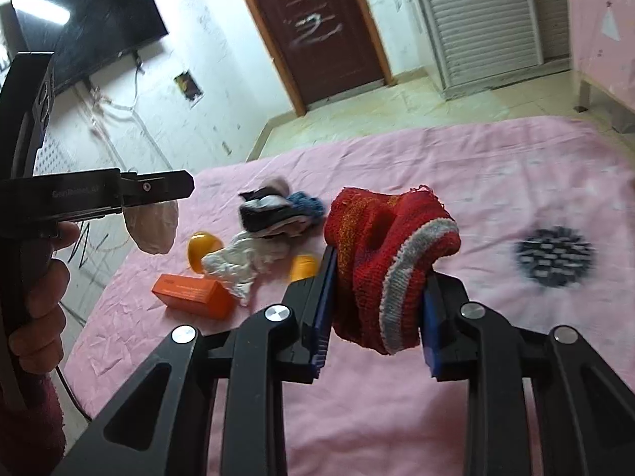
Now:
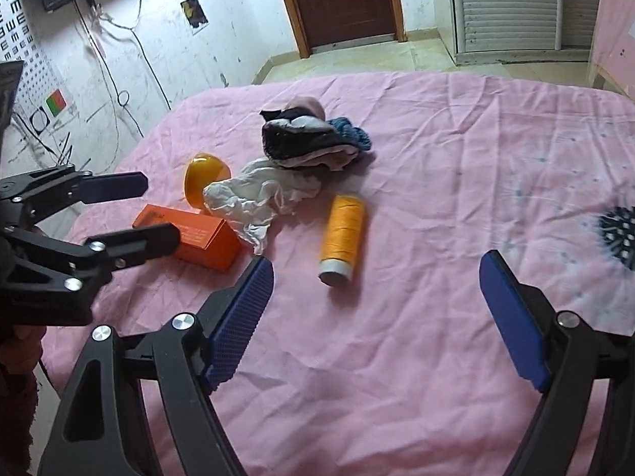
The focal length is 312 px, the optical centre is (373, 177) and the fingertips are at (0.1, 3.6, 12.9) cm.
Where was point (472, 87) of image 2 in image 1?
[412, 143]
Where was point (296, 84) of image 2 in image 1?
[274, 161]
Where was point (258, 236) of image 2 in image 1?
[243, 291]
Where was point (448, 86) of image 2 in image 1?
[393, 146]
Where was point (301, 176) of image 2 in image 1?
[272, 243]
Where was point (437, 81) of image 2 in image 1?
[384, 143]
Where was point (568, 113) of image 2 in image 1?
[500, 148]
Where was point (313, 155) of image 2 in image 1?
[275, 227]
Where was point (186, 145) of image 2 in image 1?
[190, 223]
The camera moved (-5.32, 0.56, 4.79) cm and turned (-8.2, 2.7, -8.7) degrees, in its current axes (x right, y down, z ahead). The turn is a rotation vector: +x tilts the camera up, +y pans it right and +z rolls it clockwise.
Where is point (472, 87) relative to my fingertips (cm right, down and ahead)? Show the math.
Same point in image 1: (412, 143)
Lens distortion: too large to triangulate
Depth ≈ 25.7 cm
Right of the camera ≈ 8.7 cm
Down from the camera ≈ -8.0 cm
Offset = (right, down, depth) − fingertips = (8.7, -8.0, 25.7) − (0.1, 3.6, 12.9) = (8.6, -11.6, 12.8) cm
Between the fingers? no
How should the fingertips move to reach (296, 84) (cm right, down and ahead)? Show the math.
Same point in image 1: (274, 161)
Lens distortion: small
Corrected for the turn = (274, 161) rotated by (8.2, -2.7, 8.7) degrees = (262, 98)
Shift in x = 262 − 296 = -34 px
Pixels from centre = 262 − 373 = -111 px
Depth = (focal length × move right − pixels from centre × move ahead) ÷ shift = (312 × (-5.32) − (-111) × 4.79) ÷ (-34) = (-1659.84 − (-531.69)) ÷ (-34) = -1128.15 ÷ (-34) = 33.2 cm
Right of the camera ≈ -8.6 cm
Down from the camera ≈ -10.4 cm
Offset = (right, down, depth) − fingertips = (-8.6, -10.4, 33.2) − (0.1, 3.6, 12.9) = (-8.7, -14.0, 20.3) cm
Between the fingers? no
